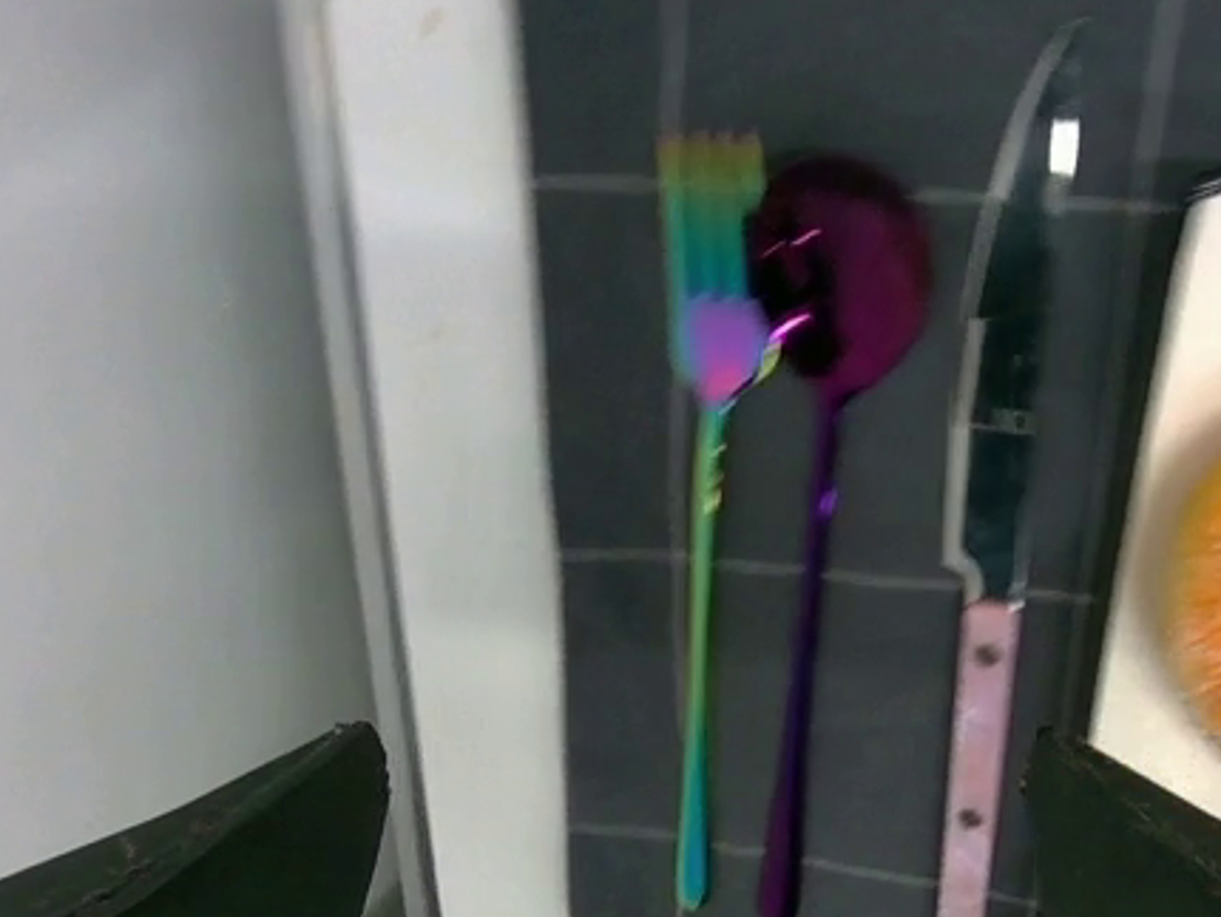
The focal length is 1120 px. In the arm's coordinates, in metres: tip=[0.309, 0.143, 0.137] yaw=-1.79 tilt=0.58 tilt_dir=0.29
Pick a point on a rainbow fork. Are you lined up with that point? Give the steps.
Rainbow fork: pixel (708, 503)
Where the gripper would land: (887, 507)
Offset right in the image ≈ -0.044 m
Offset up in the image ≈ -0.002 m
Image right, in the arm's axes = (cos(yaw), sin(yaw)) = (cos(-1.79), sin(-1.79)) = (-0.217, -0.976)
Image up, in the arm's axes = (-sin(yaw), cos(yaw)) = (0.976, -0.217)
Move = offset right · image right + offset up · image up = -0.044 · (-0.217, -0.976) + (-0.002) · (0.976, -0.217) = (0.008, 0.043) m
Goal = tip + move = (0.309, 0.143) + (0.008, 0.043) = (0.317, 0.186) m
Length of the move = √(0.008² + 0.043²) = 0.044 m
Lined up (within 0.02 m)? 0.044 ≥ 0.02, so no
